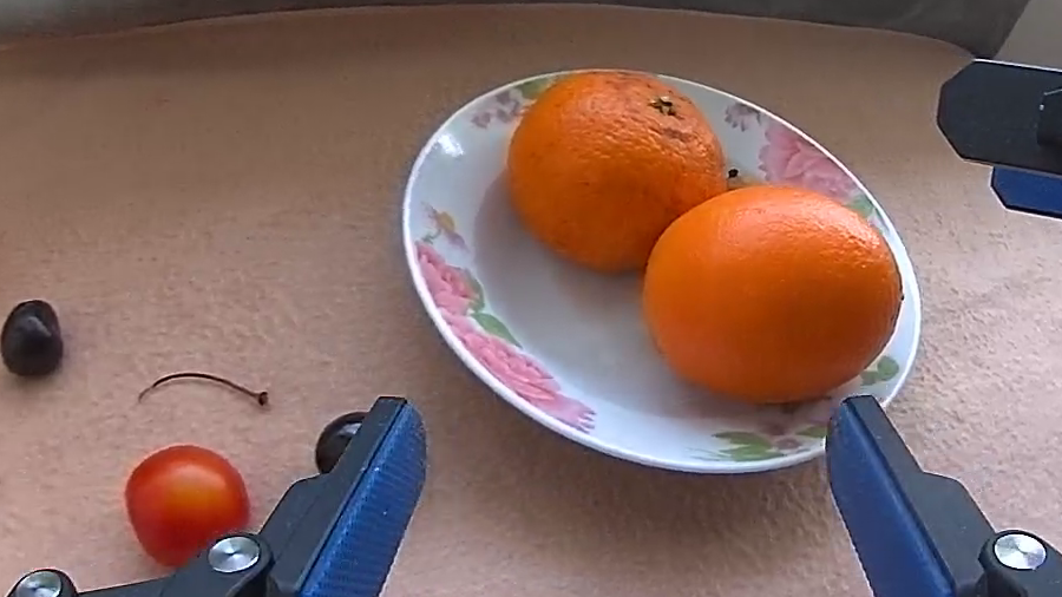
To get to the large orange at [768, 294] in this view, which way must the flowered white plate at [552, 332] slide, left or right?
Right
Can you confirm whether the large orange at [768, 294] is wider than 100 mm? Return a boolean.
False
